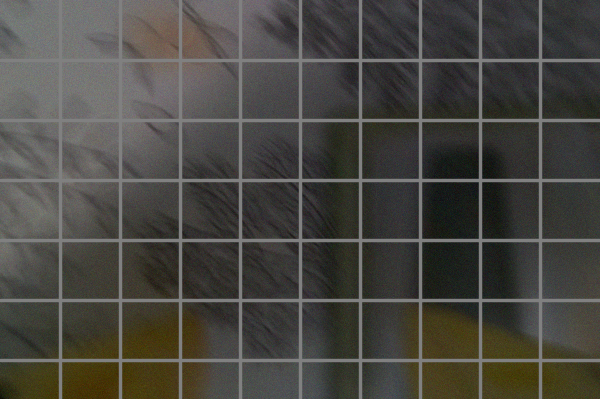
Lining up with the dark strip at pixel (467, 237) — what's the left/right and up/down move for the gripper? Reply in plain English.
The move is 40 mm right and 10 mm up.

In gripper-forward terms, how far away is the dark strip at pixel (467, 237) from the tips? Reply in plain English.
20 mm or so.

